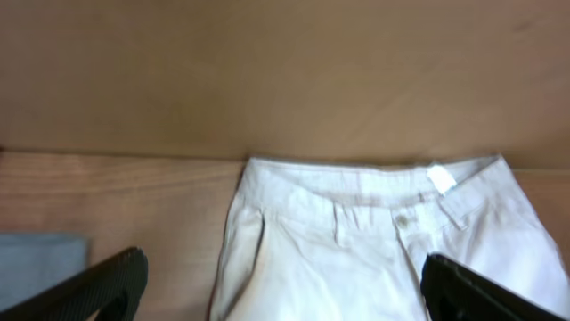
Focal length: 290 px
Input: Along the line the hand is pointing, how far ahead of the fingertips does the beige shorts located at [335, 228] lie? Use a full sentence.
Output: Along the tool axis, the beige shorts located at [335, 228] sits beyond the tool tip by 0.225 metres.
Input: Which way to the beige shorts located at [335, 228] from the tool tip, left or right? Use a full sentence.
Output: In this image, the beige shorts located at [335, 228] sits on the gripper's right.
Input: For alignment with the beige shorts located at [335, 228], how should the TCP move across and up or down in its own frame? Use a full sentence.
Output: The alignment correction needed for the beige shorts located at [335, 228] in the gripper's frame is 0.063 metres right and 0.169 metres down.
